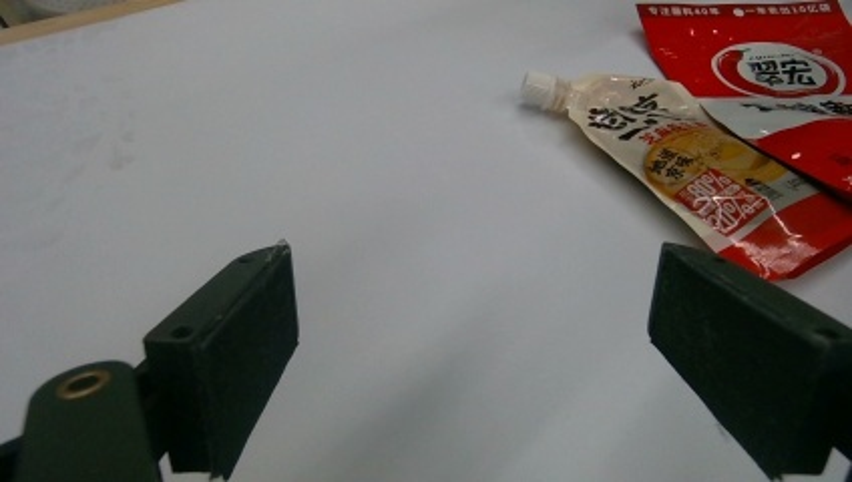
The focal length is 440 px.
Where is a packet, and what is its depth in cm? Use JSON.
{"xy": [762, 215], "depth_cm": 18.5}
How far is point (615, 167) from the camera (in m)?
0.233
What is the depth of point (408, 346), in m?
0.167
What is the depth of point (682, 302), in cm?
8.6
